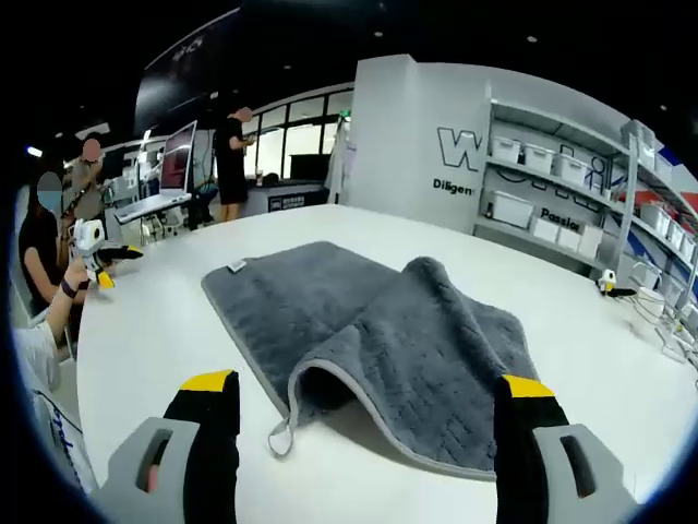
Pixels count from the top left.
Tell me the distance from the camera to the label near x=237, y=265. Use m. Answer in a sentence.
The label near x=237, y=265 is at a depth of 0.40 m.
distance from camera to the surface at x=469, y=403 in m? Answer in a sentence.
The surface at x=469, y=403 lies at roughly 0.19 m from the camera.
does the camera sit more than 0.1 m from the towel near x=371, y=338
Yes
For this image, is the camera closer to the surface at x=298, y=290 or not, when compared with the surface at x=392, y=193?
Yes
